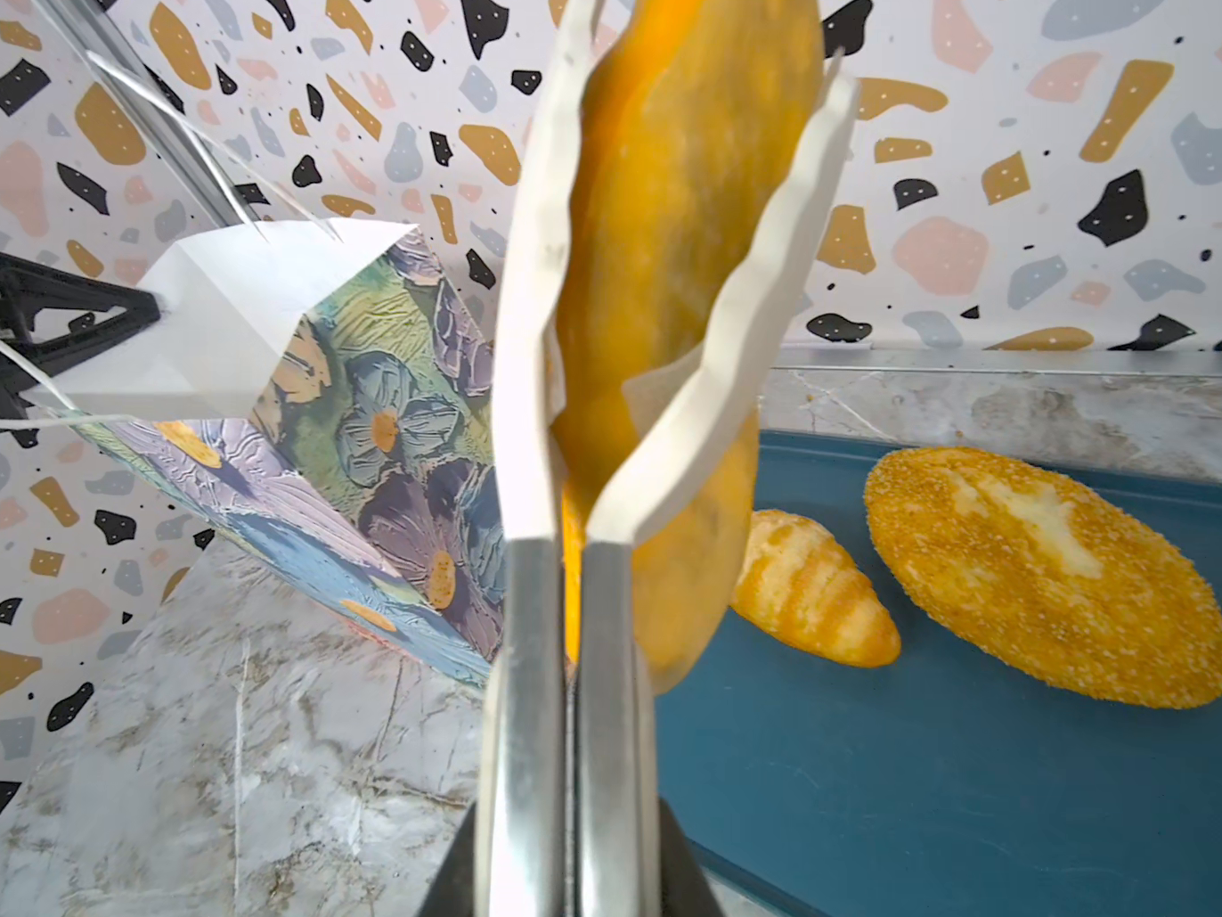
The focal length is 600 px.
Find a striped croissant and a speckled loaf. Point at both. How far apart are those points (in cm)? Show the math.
Striped croissant: pixel (815, 593), depth ≈ 32.4 cm
Speckled loaf: pixel (1042, 579), depth ≈ 27.4 cm
Gap across the image ≈ 8.4 cm
Depth gap = 32.4 - 27.4 = 5.0 cm
Total distance = √(gap across the image² + depth gap²) = √(8.4² + 5.0²) = 9.8 cm
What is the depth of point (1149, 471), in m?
0.341
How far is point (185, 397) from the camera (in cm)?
36.4
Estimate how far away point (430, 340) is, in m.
0.265
